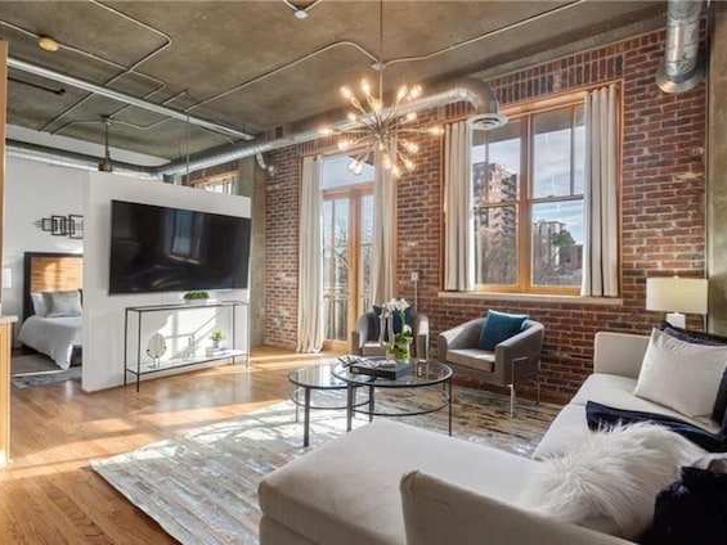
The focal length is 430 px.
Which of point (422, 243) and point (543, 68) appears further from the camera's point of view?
point (422, 243)

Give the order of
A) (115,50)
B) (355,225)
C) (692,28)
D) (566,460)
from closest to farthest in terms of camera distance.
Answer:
(566,460), (692,28), (115,50), (355,225)

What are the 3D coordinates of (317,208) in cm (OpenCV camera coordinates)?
(-68, -94, 635)

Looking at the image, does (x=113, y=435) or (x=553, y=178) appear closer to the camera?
(x=113, y=435)

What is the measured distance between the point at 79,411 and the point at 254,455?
1.96 metres

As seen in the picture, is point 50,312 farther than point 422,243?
Yes

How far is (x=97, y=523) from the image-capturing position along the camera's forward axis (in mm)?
2178

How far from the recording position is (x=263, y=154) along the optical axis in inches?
275

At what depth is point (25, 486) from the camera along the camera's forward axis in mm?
2552

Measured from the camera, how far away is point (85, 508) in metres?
2.32

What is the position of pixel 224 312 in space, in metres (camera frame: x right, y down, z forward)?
(-1.85, 0.54, 5.82)

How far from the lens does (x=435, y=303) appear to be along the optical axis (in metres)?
4.97

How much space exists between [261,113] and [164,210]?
1.92 meters

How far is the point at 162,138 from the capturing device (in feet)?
22.9

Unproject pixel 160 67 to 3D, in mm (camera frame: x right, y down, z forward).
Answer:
(-2086, -2111, 4492)

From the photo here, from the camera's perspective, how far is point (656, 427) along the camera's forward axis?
1.21m

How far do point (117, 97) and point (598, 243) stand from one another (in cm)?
528

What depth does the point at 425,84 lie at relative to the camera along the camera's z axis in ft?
15.0

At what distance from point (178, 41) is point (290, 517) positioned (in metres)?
4.10

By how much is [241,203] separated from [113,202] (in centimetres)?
177

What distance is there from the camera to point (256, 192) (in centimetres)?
699

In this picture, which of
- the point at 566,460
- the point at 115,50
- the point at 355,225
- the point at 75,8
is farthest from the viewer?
the point at 355,225

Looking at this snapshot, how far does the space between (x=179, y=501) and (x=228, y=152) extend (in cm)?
519
